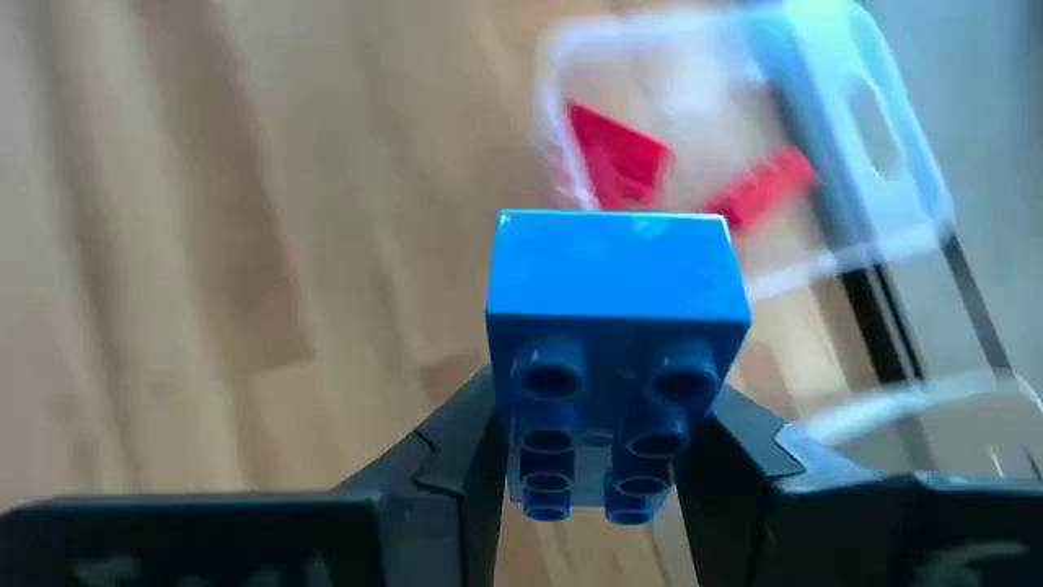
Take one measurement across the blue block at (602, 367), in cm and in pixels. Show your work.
Physical size ≈ 3.2 cm
Edges: (492, 364), (727, 371)
Size in pixels = √((727 - 492)² + (371 - 364)²) = 235 px
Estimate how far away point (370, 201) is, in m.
0.277
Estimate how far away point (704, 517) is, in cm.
7.7
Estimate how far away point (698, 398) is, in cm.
7.1
